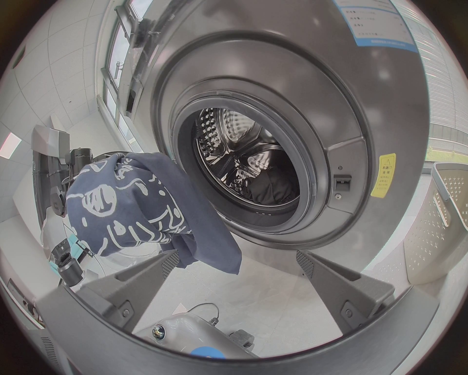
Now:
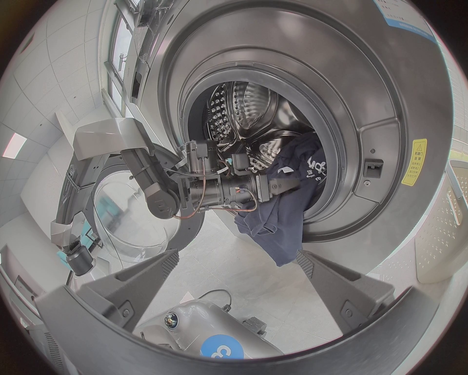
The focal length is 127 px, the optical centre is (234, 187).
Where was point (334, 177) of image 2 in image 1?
[306, 192]
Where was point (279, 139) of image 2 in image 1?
[267, 152]
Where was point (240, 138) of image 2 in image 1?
[229, 150]
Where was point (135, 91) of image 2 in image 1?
[130, 106]
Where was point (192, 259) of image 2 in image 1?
[183, 269]
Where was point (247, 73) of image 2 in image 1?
[226, 101]
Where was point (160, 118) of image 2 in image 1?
[152, 134]
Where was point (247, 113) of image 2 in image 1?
[236, 127]
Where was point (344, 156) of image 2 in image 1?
[313, 173]
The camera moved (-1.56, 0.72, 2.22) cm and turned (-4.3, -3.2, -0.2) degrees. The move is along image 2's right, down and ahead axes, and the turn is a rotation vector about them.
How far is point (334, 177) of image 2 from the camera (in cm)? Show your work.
In image 1: (306, 192)
Lens distortion: too large to triangulate
Depth by eye ≈ 13.3 cm
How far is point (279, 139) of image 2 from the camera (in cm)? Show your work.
In image 1: (267, 152)
Lens distortion: small
Without the rotation = (267, 152) rotated by (4.3, 3.2, 0.2) degrees = (276, 141)
Parallax in x = 276 − 279 = -3 px, too small to triangulate
Depth by eye ≈ 43.8 cm
